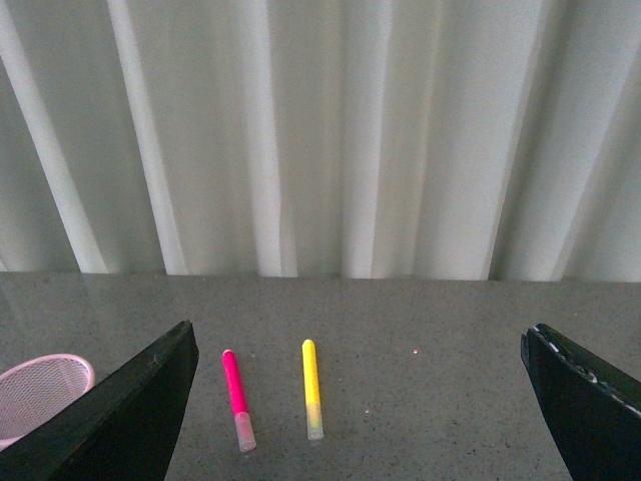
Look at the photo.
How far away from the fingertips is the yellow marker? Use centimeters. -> 35.6 centimetres
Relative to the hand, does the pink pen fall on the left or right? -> Left
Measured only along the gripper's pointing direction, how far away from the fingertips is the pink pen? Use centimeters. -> 21.2 centimetres
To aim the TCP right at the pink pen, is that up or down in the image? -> Down
